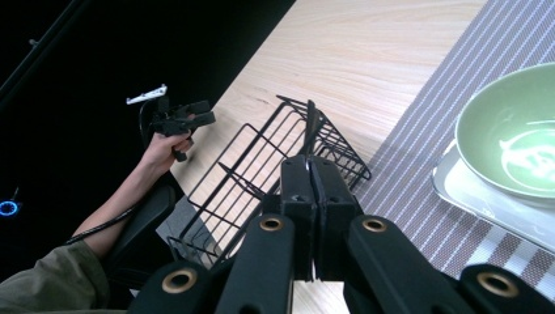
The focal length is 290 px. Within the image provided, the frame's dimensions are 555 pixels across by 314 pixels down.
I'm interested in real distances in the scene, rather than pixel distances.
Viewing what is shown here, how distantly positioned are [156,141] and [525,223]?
59.8 centimetres

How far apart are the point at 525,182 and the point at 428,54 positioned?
0.753ft

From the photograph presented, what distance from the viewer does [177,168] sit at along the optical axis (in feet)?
2.342

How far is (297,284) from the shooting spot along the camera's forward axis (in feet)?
1.154

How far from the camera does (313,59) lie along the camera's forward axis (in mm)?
579

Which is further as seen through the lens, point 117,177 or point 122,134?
point 117,177

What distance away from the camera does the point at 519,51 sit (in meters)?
0.326

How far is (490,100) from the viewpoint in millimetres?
257

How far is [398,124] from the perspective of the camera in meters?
0.377

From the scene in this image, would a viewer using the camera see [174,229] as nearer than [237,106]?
No

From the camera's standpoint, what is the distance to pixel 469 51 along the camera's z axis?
36.6 cm

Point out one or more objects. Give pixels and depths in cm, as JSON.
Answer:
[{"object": "caddy", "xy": [262, 177], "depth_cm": 49.1}]

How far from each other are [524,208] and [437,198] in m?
0.070

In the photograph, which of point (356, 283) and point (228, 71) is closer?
point (356, 283)

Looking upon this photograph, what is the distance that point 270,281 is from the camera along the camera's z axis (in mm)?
53

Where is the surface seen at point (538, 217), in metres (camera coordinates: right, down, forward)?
(0.223, 0.052, 0.241)

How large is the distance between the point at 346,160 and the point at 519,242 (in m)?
0.203

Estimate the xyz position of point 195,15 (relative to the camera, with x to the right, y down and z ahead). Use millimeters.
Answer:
(-335, -584, 1167)
